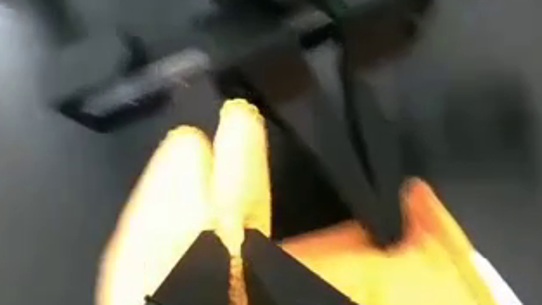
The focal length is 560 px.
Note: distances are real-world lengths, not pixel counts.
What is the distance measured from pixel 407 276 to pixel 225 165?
83 mm

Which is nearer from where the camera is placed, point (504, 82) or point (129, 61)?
point (129, 61)

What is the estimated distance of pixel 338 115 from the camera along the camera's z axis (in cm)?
19.2

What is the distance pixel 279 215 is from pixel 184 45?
0.071 metres

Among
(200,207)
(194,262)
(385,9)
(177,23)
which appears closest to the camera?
(194,262)

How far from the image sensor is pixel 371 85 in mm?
188

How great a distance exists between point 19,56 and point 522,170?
0.921ft

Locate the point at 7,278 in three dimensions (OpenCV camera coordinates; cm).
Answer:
(-10.9, 5.2, 21.9)

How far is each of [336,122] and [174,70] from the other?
2.35 inches

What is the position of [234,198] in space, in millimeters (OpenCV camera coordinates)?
(-8, 9, 117)

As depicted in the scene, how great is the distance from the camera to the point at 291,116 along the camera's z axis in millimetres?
184

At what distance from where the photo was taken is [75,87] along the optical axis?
0.591 feet

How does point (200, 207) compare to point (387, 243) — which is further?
point (387, 243)

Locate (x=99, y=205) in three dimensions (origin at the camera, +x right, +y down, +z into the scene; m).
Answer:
(-0.074, 0.023, 0.234)

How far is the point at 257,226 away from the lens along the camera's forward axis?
11.6 cm

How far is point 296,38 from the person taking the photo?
0.179 m

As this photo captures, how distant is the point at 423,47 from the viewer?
0.827ft

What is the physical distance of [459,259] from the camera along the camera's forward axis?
0.596 ft

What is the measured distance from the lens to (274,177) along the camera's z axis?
0.731 ft

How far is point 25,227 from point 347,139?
0.146 metres

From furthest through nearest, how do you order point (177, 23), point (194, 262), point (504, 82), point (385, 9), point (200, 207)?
point (177, 23) > point (504, 82) > point (385, 9) > point (200, 207) > point (194, 262)

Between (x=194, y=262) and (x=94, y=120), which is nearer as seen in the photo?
(x=194, y=262)
